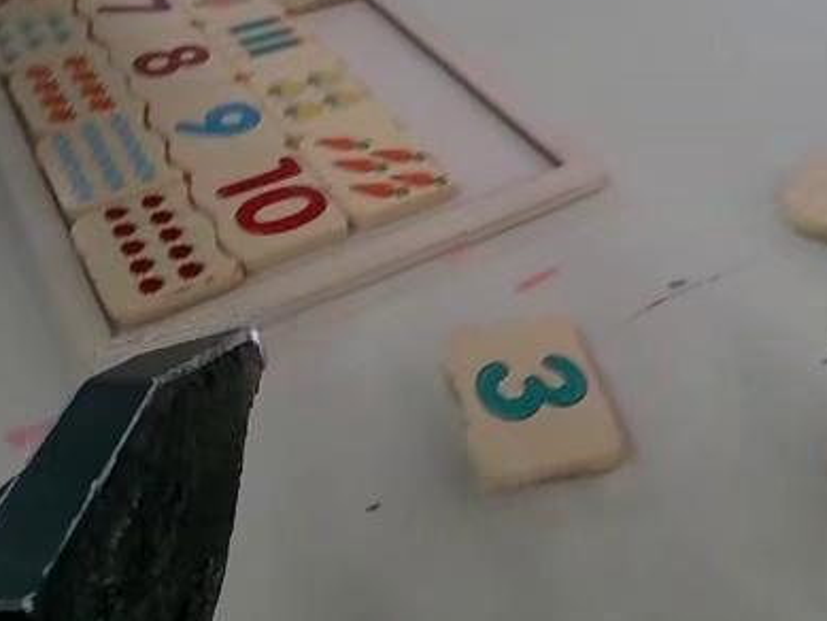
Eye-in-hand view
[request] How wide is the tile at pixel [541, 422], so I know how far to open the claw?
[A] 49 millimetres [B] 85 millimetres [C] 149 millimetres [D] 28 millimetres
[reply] D
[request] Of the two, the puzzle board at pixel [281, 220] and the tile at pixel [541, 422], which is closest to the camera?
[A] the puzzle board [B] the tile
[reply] B
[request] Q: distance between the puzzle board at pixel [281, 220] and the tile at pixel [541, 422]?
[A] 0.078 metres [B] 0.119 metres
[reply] A
